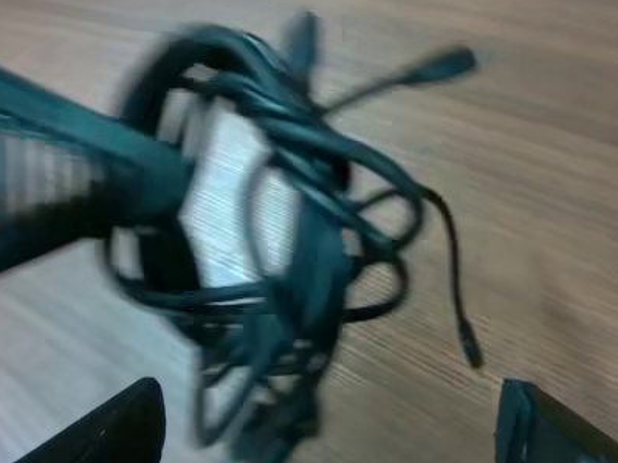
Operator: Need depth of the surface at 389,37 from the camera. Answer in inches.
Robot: about 13 in
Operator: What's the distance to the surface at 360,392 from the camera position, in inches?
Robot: about 10 in
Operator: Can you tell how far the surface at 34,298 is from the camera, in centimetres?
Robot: about 34 cm
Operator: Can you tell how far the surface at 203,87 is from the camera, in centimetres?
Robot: about 15 cm
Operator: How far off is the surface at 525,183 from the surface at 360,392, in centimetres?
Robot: about 14 cm
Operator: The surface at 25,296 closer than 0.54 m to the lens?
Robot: yes
